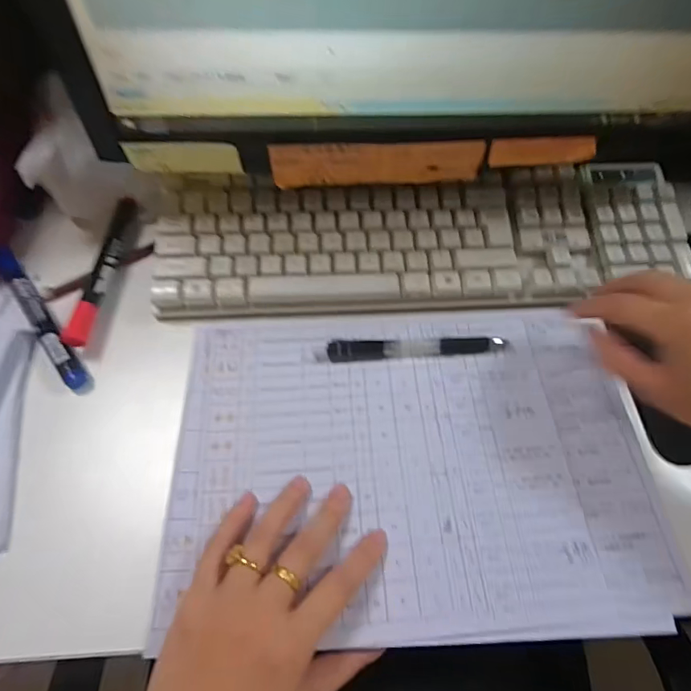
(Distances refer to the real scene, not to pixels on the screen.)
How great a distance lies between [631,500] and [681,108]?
0.271 metres

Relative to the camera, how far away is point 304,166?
0.327 meters

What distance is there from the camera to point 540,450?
30.7 centimetres

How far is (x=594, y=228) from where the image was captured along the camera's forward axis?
36.3 cm

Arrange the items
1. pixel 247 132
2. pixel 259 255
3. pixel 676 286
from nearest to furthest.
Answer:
1. pixel 676 286
2. pixel 247 132
3. pixel 259 255

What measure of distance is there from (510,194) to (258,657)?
36.1cm

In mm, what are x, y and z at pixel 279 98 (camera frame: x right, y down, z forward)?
(-43, -161, 293)

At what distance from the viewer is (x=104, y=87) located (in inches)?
11.26

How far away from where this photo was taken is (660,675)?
1.227 feet

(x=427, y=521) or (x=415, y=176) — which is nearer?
(x=427, y=521)

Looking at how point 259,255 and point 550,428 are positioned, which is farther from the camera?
point 259,255

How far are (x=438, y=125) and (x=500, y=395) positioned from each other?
19.9cm

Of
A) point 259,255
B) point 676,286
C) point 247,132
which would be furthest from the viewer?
point 259,255

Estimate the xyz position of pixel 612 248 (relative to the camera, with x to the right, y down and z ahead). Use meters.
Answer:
(0.215, -0.078, 0.357)

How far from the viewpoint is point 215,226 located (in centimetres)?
36.0

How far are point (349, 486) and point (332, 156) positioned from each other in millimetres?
229

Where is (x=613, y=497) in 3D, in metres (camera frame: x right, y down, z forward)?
(0.174, 0.099, 0.290)

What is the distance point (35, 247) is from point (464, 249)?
1.214ft

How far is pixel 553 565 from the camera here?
272 millimetres

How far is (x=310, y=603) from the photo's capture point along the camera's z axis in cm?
23.7

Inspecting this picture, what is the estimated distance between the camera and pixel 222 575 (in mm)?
249

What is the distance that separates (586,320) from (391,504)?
0.180 m
